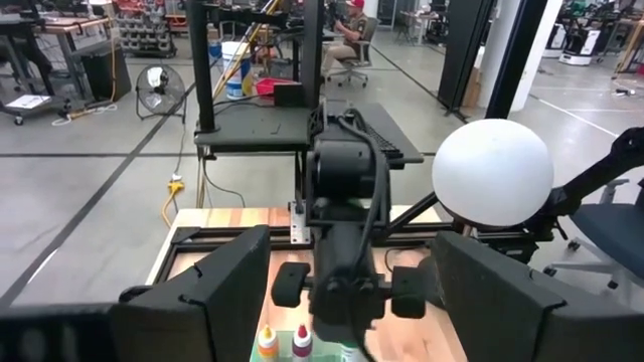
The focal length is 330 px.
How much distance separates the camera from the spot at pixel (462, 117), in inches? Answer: Looks like 160.3 inches.
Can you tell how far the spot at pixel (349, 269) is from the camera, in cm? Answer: The spot at pixel (349, 269) sits about 26.7 centimetres away.
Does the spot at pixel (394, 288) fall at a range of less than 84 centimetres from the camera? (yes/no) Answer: yes
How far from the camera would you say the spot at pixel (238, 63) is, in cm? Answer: Approximately 122.0 centimetres.
